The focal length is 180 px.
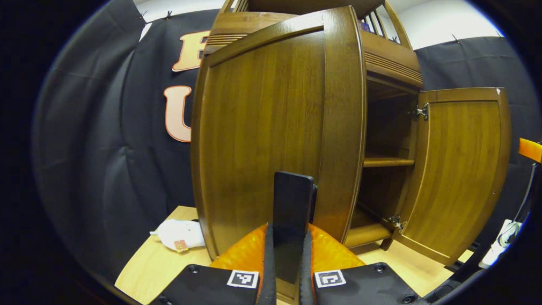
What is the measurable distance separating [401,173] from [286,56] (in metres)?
0.480

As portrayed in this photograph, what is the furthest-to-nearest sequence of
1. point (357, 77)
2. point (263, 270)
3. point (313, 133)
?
point (313, 133), point (357, 77), point (263, 270)

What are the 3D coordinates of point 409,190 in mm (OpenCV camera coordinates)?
(383, 125, 353)

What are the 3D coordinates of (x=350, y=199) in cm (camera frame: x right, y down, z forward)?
(6.0, 4.1, 11.7)

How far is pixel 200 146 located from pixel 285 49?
0.220 meters

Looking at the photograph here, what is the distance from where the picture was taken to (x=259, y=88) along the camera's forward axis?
7.06 inches

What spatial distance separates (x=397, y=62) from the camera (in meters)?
0.281

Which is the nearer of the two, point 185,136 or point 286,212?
point 286,212

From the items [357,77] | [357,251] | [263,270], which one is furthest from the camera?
[357,251]

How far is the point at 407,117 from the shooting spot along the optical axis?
0.369m

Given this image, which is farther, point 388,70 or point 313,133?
point 388,70

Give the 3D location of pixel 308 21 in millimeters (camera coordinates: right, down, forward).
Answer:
(35, -157, 126)

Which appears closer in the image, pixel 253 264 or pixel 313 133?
pixel 253 264

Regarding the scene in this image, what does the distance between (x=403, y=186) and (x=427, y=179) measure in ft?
0.324

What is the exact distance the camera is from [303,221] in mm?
109

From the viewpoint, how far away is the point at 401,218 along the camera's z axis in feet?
1.214

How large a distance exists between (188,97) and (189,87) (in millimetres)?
55

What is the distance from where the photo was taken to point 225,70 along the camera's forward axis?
22.5 centimetres

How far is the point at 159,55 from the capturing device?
65.8 centimetres

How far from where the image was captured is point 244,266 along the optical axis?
0.075 m

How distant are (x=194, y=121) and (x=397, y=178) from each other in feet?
1.847

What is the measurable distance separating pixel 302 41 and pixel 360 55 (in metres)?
0.072

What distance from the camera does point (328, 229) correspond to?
5.19 inches
